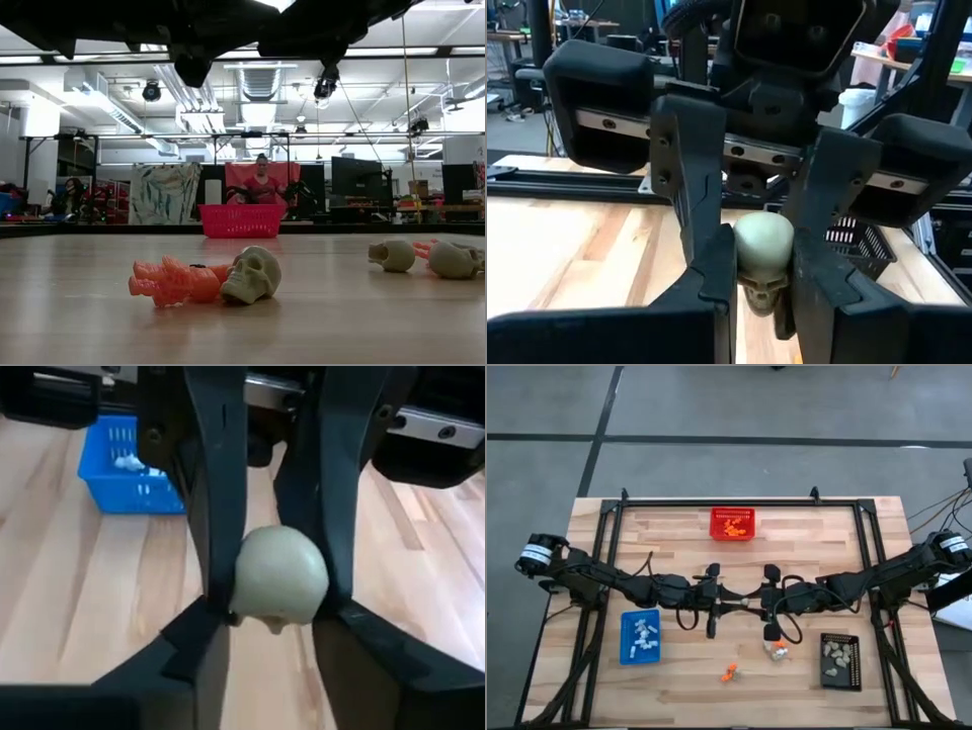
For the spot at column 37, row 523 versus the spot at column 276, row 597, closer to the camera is the spot at column 276, row 597.
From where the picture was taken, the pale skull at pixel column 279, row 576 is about 84 millimetres away.
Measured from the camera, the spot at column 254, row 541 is 89 millimetres away.
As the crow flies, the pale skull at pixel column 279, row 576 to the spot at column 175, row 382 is 65 millimetres.
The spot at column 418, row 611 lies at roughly 372 millimetres from the camera.
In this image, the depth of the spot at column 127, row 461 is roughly 450 millimetres.
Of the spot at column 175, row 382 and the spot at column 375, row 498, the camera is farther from the spot at column 375, row 498.
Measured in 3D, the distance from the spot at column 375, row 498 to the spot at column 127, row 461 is 305 millimetres.
